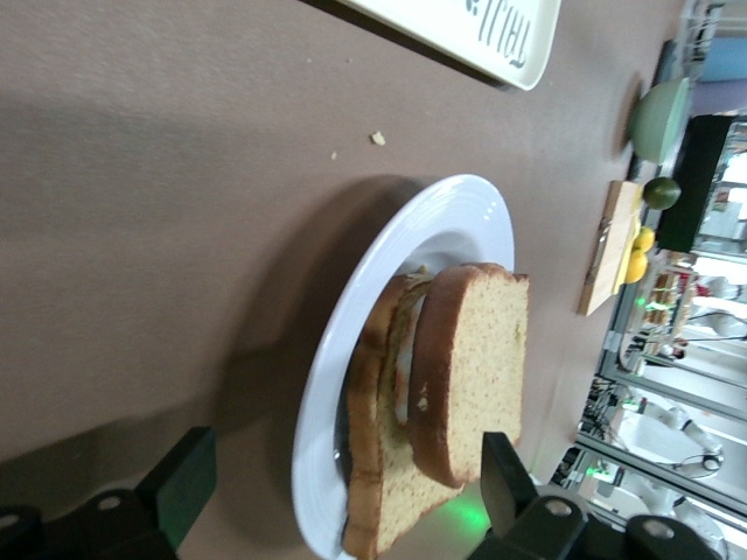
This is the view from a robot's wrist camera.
> For the plate seen at x=455, y=222, what's the left/right correction for the gripper? Measure in meters. Format: JSON Use signs: + is right.
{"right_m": 0.051}
